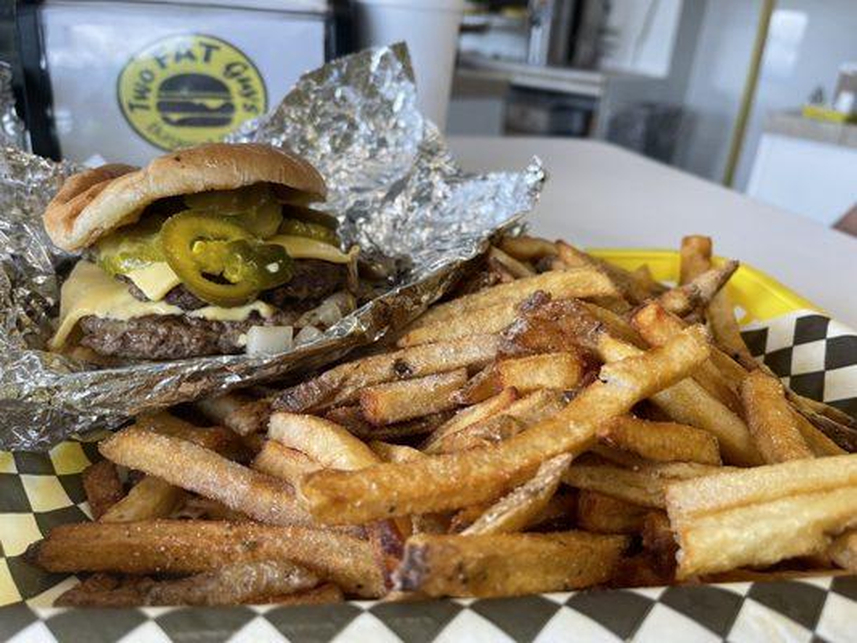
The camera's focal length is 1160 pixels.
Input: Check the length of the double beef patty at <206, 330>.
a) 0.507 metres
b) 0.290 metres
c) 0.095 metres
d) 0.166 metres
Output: c
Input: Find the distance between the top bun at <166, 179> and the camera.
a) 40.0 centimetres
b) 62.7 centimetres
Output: a
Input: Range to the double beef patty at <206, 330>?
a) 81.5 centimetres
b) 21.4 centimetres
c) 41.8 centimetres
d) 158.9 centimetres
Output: c
